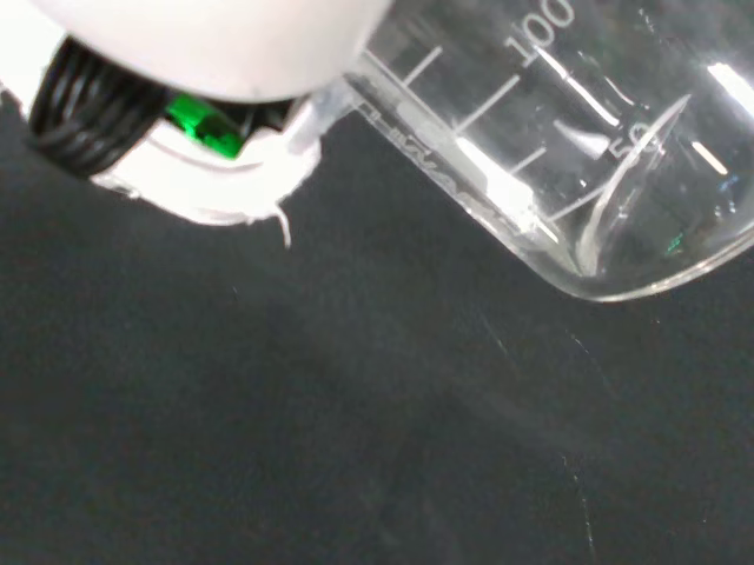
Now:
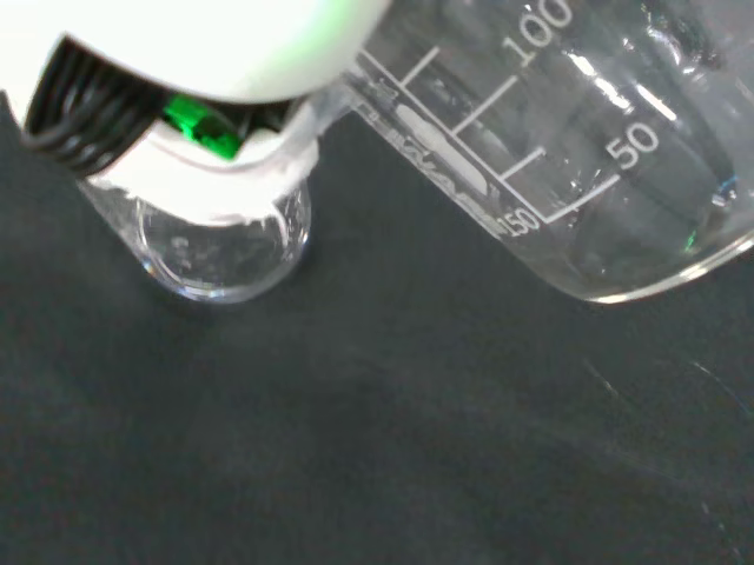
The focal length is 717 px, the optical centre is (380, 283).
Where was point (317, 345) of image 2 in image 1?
[247, 260]
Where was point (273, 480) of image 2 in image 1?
[185, 388]
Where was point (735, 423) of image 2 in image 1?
[600, 393]
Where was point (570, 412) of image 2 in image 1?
[472, 363]
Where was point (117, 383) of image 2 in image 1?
[20, 258]
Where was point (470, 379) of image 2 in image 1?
[389, 319]
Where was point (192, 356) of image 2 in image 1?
[111, 245]
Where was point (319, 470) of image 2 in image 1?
[234, 383]
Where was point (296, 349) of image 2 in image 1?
[224, 259]
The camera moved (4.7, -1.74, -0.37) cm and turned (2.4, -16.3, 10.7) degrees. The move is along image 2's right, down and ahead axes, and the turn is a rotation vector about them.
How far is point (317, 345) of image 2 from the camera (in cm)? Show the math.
Match in image 1: (247, 260)
Lens distortion: small
Corrected for the turn = (247, 260) rotated by (-2.4, 16.3, -10.7) degrees = (452, 296)
Shift in x = 452 − 317 = 135 px
Pixels from centre = 452 − 380 = 72 px
Depth = (focal length × move right − pixels from centre × move ahead) / shift = (717 × 4.7 − 72 × (-0.37)) / 135 = (3369.9 − (-26.64)) / 135 = 3396.54 / 135 = 25.2 cm
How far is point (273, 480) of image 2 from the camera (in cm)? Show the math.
Match in image 1: (185, 388)
Lens distortion: small
Corrected for the turn = (185, 388) rotated by (-2.4, 16.3, -10.7) degrees = (417, 430)
Shift in x = 417 − 273 = 144 px
Pixels from centre = 417 − 380 = 37 px
Depth = (focal length × move right − pixels from centre × move ahead) / shift = (717 × 4.7 − 37 × (-0.37)) / 144 = (3369.9 − (-13.69)) / 144 = 3383.59 / 144 = 23.5 cm
